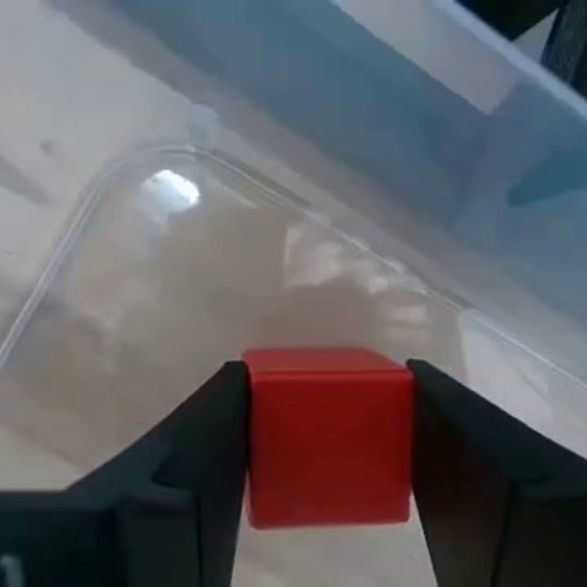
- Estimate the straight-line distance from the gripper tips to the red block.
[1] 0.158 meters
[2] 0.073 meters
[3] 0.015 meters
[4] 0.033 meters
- [3] 0.015 meters
